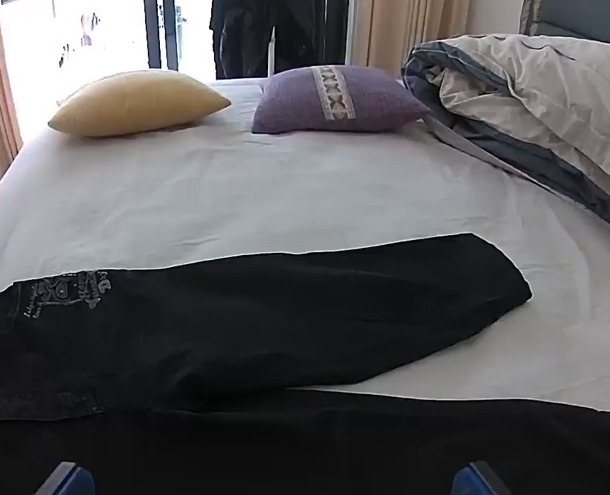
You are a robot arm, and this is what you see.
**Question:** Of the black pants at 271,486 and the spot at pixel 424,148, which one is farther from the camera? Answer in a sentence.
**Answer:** It would be the spot at pixel 424,148.

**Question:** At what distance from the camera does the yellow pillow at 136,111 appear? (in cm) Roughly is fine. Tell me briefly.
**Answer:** Close to 91 cm.

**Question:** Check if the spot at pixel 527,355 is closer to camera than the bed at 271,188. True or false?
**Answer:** true

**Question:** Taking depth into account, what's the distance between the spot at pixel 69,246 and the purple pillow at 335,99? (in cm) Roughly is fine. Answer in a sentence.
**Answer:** It comes to 68 cm.

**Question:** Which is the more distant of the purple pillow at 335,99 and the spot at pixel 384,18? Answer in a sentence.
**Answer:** That's the spot at pixel 384,18.

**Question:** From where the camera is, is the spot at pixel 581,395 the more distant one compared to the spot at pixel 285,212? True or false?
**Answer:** false

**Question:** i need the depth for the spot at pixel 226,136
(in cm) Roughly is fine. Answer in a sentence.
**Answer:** I'd estimate 93 cm.

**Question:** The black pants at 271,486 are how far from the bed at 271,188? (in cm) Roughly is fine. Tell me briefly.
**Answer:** Roughly 51 cm in a straight line.

